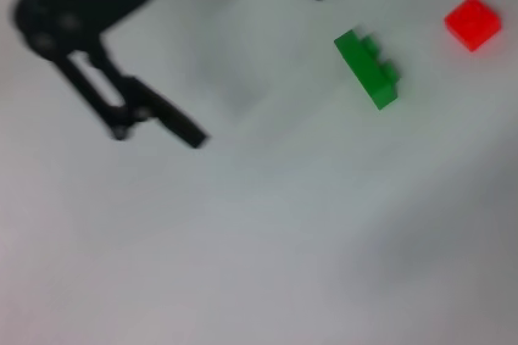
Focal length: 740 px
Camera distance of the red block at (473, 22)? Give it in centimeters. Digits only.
29.4

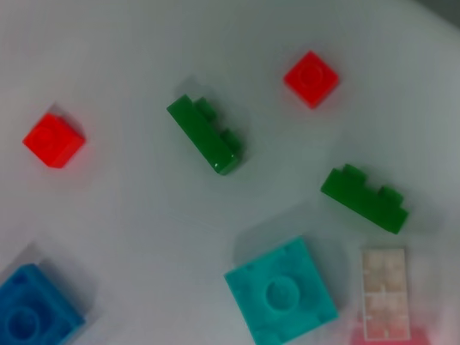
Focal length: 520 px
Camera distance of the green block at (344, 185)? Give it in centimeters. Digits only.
19.0

